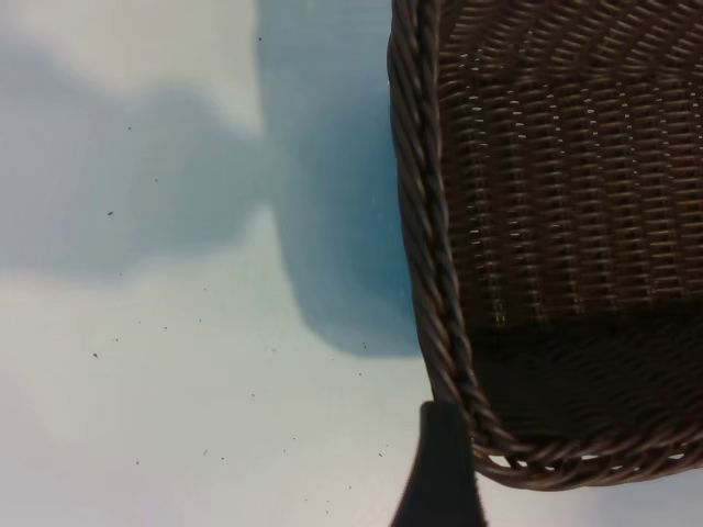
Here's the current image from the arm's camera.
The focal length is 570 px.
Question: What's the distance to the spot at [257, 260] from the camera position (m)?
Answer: About 0.14 m.

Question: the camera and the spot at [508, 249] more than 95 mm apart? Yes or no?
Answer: Yes.

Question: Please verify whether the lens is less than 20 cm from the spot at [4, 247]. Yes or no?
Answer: Yes.

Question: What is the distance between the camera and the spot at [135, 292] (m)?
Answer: About 0.14 m.

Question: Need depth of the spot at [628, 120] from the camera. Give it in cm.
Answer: About 16 cm.

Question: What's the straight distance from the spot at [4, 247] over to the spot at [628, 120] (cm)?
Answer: About 16 cm.

